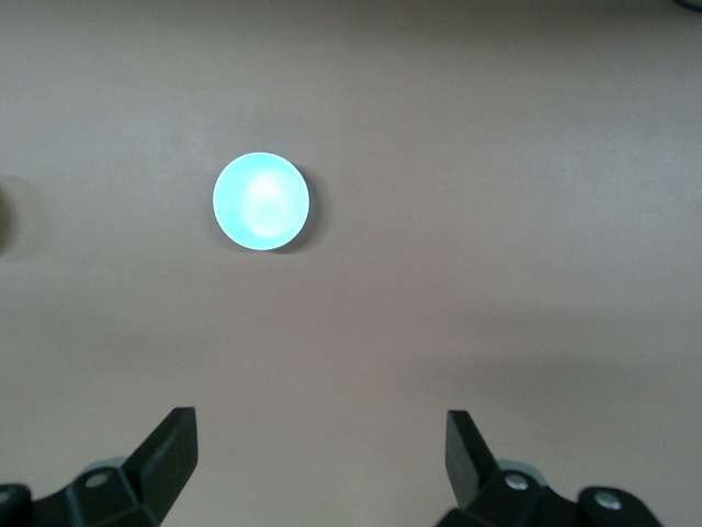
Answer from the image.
Depth estimate for the spot at pixel (44, 209), please. In m, please. Roughly is fine. Tell me briefly.
Depth: 0.58 metres.
Can you measure the spot at pixel (354, 132) to the spot at pixel (199, 157), in m? Roughly is fine. Tell me briefly.
About 0.21 metres, straight-line.
is the camera less than 0.4 metres away from the spot at pixel (684, 362)
Answer yes or no.
no
